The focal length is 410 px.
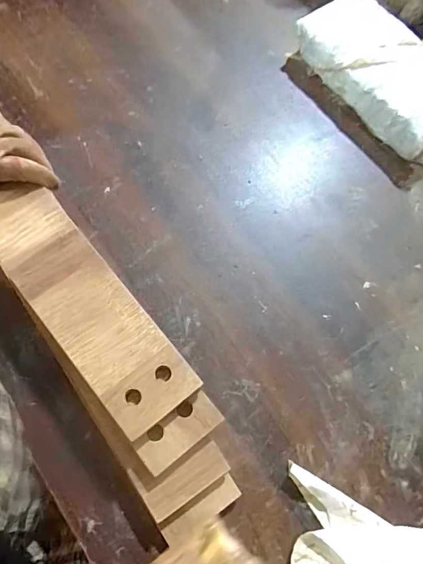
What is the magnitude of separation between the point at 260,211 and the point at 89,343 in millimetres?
248

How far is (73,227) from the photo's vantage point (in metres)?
0.396

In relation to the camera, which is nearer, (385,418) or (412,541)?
(412,541)

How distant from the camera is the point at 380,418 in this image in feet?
1.316

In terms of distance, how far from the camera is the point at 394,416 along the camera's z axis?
0.403 m

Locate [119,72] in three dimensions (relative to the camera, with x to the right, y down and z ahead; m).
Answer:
(-0.119, -0.268, 0.544)

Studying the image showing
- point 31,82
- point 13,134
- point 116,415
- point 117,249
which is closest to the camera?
point 116,415

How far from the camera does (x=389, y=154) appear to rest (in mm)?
512

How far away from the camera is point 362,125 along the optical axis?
1.730ft

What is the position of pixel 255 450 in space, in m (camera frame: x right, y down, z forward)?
(0.043, 0.165, 0.383)

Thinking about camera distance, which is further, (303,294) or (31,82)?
(31,82)

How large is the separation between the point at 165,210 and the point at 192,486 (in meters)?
0.294

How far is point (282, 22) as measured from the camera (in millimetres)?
585

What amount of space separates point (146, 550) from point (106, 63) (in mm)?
564

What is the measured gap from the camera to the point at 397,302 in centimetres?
44.9

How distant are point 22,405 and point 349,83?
51.9 centimetres

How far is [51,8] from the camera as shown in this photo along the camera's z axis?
583 millimetres

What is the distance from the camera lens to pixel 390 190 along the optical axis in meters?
0.500

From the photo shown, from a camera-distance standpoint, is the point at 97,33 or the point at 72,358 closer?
the point at 72,358

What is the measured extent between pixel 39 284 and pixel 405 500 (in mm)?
397

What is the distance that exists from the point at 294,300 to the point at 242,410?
0.132 metres

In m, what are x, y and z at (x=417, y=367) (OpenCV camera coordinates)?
(0.217, 0.091, 0.423)

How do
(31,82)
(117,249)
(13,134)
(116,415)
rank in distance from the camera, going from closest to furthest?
1. (116,415)
2. (13,134)
3. (117,249)
4. (31,82)
